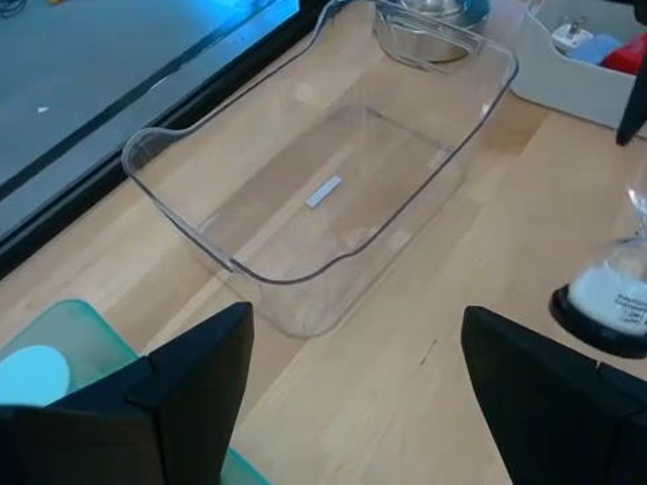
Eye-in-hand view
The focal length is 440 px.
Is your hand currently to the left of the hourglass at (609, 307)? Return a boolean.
true

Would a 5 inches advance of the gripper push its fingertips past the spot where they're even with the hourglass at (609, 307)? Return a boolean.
true

